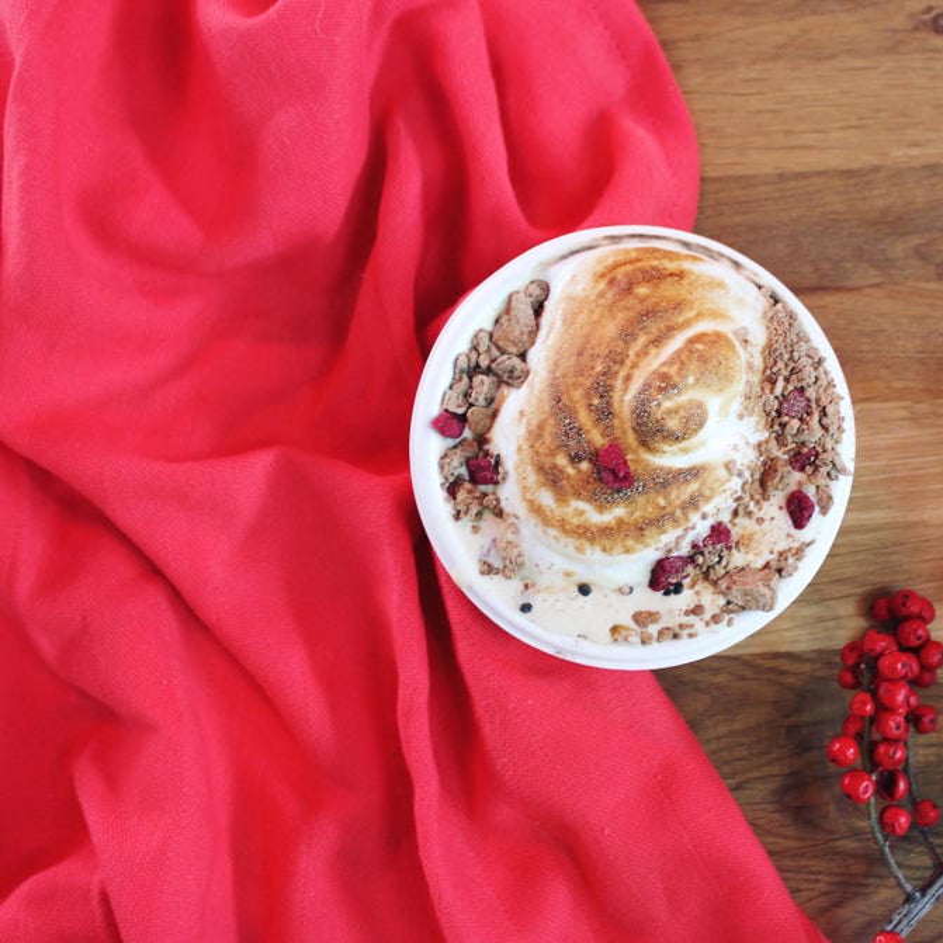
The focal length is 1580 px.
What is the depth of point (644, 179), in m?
0.392
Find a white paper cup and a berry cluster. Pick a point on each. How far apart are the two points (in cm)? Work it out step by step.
White paper cup: at (599, 602), depth ≈ 36.0 cm
Berry cluster: at (890, 707), depth ≈ 38.6 cm
Offset across the image ≈ 7.6 cm
Depth offset = 38.6 − 36.0 = 2.6 cm
Distance = √(offset across the image² + depth offset²) = √(7.6² + 2.6²) = 8.0 cm
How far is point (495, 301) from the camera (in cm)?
36.3
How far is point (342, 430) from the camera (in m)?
0.399
